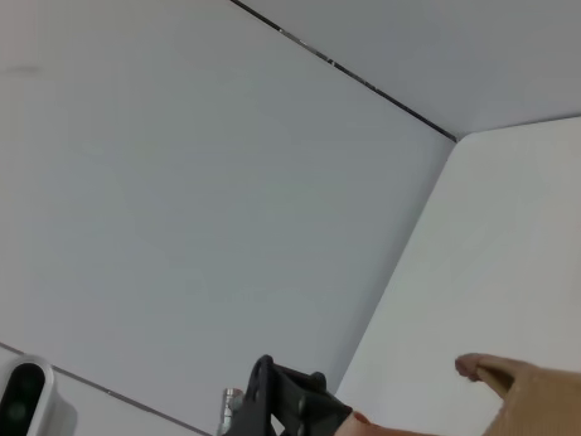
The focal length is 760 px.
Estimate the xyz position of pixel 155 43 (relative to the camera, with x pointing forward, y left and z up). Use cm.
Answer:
(73.6, 13.1, 16.9)

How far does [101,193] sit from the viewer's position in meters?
0.727

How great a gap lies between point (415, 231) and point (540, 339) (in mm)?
268

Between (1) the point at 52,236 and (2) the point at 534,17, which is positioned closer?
(2) the point at 534,17

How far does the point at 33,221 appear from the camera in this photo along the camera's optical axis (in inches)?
27.86

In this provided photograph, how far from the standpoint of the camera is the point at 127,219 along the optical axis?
0.736 m

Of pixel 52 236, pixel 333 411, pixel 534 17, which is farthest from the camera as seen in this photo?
pixel 52 236

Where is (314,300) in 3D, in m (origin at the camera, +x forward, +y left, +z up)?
(0.801, -0.025, -0.087)

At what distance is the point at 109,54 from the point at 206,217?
0.182 metres

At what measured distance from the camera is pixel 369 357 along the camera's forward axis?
76.8 cm

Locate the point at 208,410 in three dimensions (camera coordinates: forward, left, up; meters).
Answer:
(0.771, 0.082, -0.193)

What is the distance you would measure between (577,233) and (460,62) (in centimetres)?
17.7

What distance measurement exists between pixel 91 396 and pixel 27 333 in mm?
86

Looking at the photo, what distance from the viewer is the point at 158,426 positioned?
0.754 metres

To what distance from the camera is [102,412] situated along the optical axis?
2.413ft

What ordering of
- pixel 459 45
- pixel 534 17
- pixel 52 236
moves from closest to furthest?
pixel 534 17
pixel 459 45
pixel 52 236

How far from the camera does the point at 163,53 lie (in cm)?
73.9

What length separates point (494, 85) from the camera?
667 mm

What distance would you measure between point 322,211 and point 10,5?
14.15 inches

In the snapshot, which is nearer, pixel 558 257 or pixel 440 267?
pixel 558 257

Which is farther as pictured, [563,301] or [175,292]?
[175,292]

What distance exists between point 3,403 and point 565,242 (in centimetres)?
42.0

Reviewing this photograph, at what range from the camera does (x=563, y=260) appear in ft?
1.895
